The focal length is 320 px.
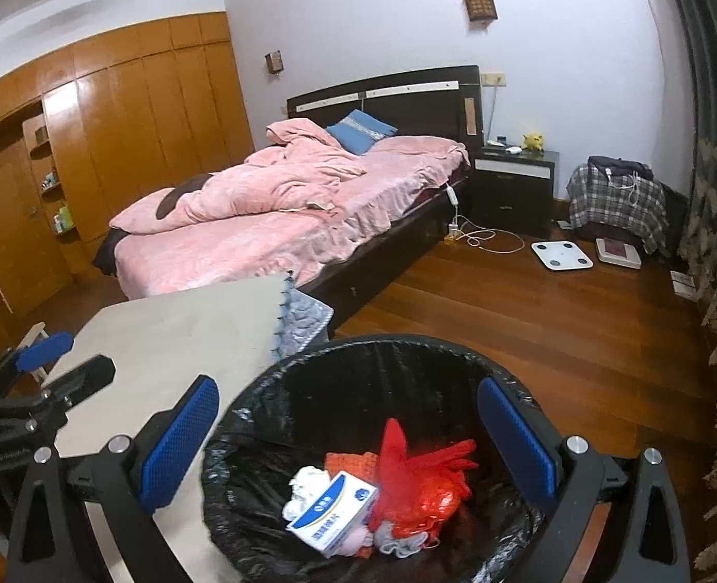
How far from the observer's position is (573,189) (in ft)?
4.75

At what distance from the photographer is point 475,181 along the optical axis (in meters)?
1.72

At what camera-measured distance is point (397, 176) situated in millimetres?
1422

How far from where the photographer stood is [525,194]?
154.2 cm

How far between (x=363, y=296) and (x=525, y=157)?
3.915 feet

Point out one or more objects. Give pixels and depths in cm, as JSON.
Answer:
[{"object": "white-and-blue box", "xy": [333, 516], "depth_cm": 28.6}, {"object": "wooden wardrobe", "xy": [131, 124], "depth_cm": 225.3}, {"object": "red plastic bag", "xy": [415, 475], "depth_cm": 33.4}, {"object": "round trash bin", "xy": [374, 341], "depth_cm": 40.3}, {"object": "beige-covered table", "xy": [183, 330], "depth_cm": 51.9}]

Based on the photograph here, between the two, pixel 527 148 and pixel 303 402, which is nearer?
pixel 303 402

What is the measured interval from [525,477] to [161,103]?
3.76 meters

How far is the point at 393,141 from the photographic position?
2.02 m

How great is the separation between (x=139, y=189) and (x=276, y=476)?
3.36 metres

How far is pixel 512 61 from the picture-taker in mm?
1418

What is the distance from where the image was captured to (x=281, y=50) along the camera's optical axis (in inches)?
96.16

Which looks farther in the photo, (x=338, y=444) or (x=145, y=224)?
(x=145, y=224)

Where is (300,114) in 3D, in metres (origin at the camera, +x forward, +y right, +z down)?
(2.692, -0.554, -1.712)

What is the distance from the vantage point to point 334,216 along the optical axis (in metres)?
1.14

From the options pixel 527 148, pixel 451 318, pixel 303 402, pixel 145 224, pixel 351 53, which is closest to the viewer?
pixel 303 402

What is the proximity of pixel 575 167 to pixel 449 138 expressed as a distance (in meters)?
0.88

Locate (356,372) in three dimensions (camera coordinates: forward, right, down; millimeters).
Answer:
(404, -2, 106)
